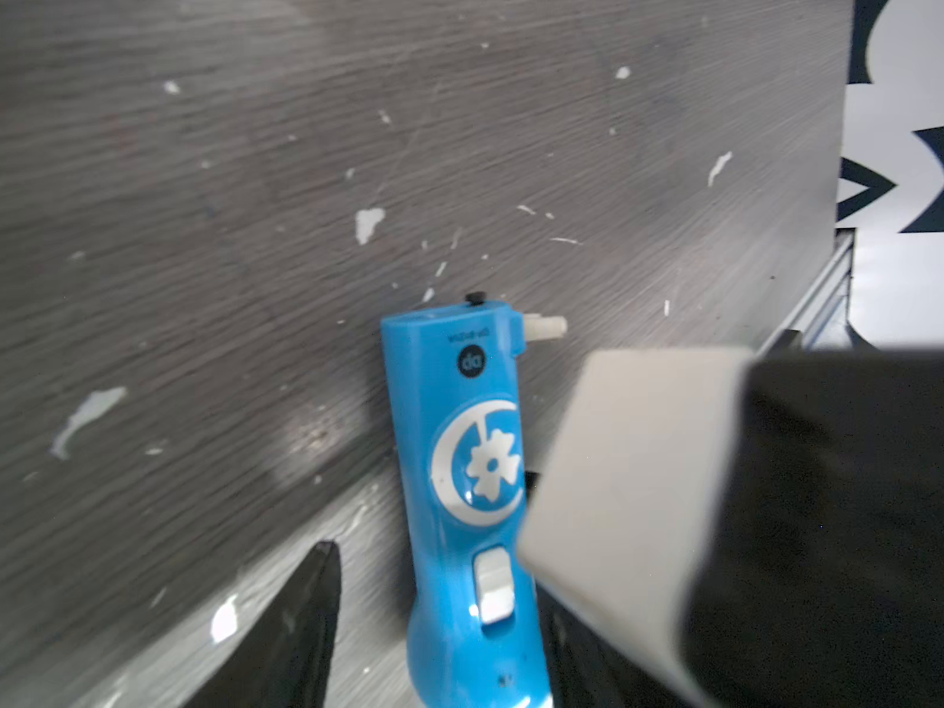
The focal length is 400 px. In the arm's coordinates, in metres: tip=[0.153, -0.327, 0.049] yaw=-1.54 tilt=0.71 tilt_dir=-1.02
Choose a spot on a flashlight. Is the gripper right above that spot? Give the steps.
Flashlight: at (460, 491)
Going straight down, the gripper lands at: (425, 557)
Error right in the picture ~ 0.006 m
Error up in the picture ~ 0.016 m
Picture right, in the arm's axes = (cos(yaw), sin(yaw)) = (cos(-1.54), sin(-1.54)) = (0.031, -1.000)
Picture up, in the arm's axes = (-sin(yaw), cos(yaw)) = (1.000, 0.031)
Move = error right * picture right + error up * picture up = 0.006 * (0.031, -1.000) + 0.016 * (1.000, 0.031) = (0.016, -0.006) m
New position = tip + move = (0.153, -0.327) + (0.016, -0.006) = (0.169, -0.333) m
Length of the move = sqrt(0.016**2 + (-0.006)**2) = 0.017 m
Lined up (within 0.02 m)? 0.017 < 0.02, so yes
